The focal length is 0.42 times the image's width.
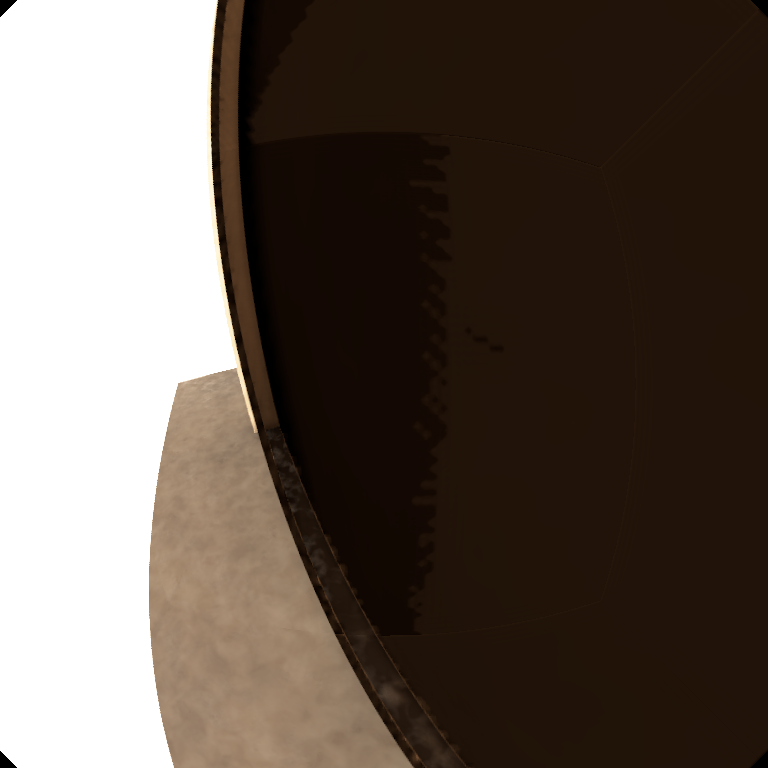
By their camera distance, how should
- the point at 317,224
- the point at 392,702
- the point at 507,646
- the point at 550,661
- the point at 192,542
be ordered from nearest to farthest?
1. the point at 550,661
2. the point at 507,646
3. the point at 317,224
4. the point at 392,702
5. the point at 192,542

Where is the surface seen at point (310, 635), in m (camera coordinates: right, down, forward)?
(-0.125, 0.428, 0.418)

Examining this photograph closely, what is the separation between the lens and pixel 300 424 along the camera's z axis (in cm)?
43.0

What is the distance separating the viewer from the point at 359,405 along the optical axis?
0.540ft

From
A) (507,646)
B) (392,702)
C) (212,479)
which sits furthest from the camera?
(212,479)

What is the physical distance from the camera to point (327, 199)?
13.5 centimetres

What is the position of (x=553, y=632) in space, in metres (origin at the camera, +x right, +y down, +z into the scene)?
(0.048, 0.070, 0.062)

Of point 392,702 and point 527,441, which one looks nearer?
point 527,441

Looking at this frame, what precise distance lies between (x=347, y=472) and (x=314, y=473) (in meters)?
0.23

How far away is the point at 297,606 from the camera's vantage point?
0.47 m

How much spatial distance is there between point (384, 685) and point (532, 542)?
1.654ft

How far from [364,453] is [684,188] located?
177mm

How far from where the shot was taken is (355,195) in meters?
0.11

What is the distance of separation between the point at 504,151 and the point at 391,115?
49 millimetres

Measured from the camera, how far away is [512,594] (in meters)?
0.08

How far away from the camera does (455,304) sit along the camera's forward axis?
0.248 ft

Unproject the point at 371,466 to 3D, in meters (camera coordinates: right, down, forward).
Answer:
(-0.007, 0.046, 0.173)

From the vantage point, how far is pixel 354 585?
17.39 inches

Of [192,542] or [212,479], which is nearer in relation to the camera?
[192,542]

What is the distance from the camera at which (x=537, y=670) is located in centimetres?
6.9

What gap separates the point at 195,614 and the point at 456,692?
1.766ft

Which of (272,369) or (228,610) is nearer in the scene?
(228,610)

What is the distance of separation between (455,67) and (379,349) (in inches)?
3.90
